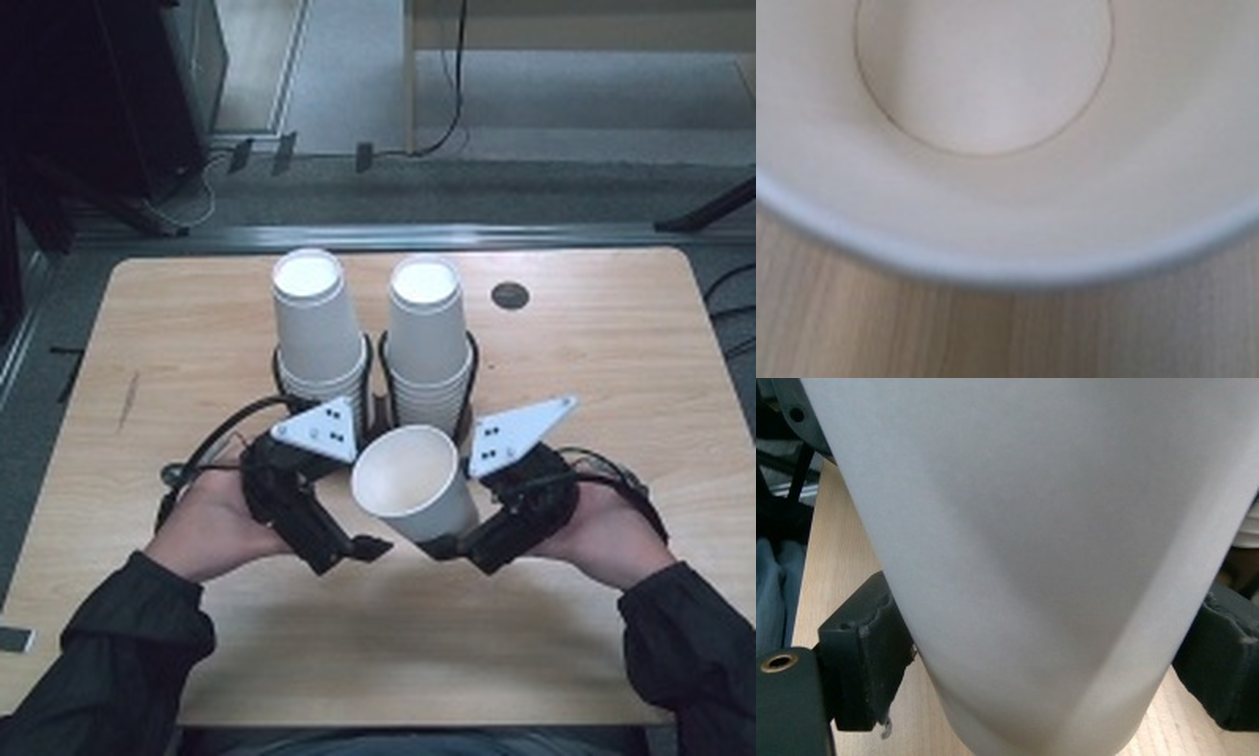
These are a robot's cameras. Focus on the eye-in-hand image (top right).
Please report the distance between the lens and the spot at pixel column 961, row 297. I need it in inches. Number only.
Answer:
9.2
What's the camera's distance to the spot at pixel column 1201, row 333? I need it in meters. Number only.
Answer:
0.247
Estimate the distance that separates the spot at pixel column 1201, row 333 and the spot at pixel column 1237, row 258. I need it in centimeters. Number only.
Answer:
3.1
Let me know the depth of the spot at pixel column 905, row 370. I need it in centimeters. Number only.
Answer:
22.1
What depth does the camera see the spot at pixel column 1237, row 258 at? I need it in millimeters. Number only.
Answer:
260
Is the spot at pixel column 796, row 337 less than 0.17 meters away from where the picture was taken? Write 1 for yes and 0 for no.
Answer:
0
